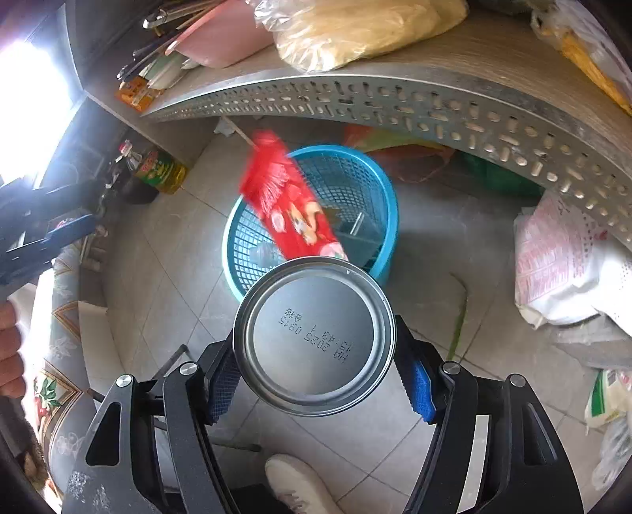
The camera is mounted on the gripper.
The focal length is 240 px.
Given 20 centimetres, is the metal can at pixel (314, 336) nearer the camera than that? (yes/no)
Yes
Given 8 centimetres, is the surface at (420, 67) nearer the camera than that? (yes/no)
No
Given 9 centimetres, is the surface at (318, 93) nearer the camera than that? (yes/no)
No
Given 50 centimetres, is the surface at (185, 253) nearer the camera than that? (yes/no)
No
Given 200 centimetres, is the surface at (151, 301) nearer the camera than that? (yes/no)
Yes
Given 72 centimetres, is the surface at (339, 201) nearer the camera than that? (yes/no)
Yes
